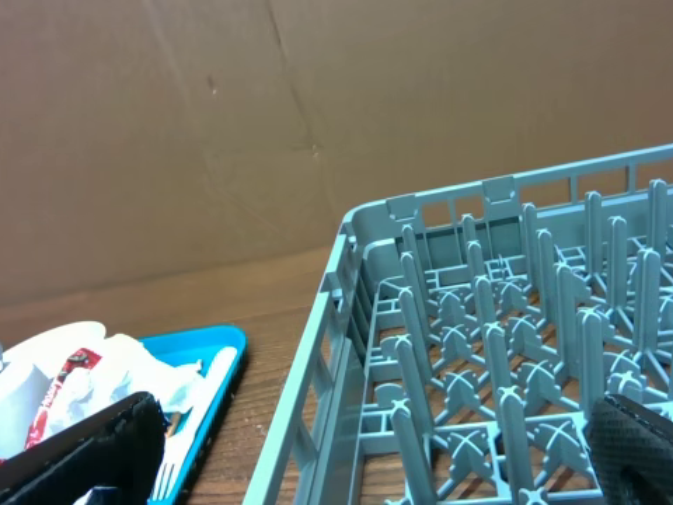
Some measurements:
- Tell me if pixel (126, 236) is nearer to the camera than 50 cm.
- No.
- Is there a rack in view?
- Yes.
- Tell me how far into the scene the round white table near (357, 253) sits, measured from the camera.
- Can't see any round white table.
